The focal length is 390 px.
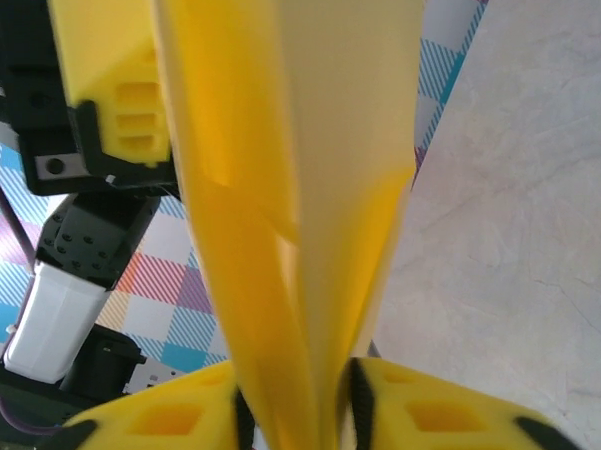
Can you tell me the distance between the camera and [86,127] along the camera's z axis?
105mm

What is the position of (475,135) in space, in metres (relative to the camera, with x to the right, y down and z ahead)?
(0.239, -0.122, 0.537)

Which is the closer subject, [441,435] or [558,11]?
[441,435]

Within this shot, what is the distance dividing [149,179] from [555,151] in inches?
15.77

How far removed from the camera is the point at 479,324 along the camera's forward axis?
422mm

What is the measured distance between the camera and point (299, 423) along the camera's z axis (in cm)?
7.6

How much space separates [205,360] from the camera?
754 millimetres

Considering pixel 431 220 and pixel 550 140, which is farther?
pixel 431 220

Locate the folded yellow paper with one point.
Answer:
(312,137)

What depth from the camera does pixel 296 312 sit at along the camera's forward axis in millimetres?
69

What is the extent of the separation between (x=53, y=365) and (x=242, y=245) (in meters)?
0.387

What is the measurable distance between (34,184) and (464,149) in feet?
1.753

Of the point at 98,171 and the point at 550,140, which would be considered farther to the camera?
the point at 550,140

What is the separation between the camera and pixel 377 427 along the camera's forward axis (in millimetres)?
64

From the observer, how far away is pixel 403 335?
56.5 cm

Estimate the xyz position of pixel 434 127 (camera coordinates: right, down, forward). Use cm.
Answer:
(24.1, -17.5, 70.8)

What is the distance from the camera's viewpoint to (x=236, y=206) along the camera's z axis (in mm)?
64

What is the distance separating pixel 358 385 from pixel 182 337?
0.721m
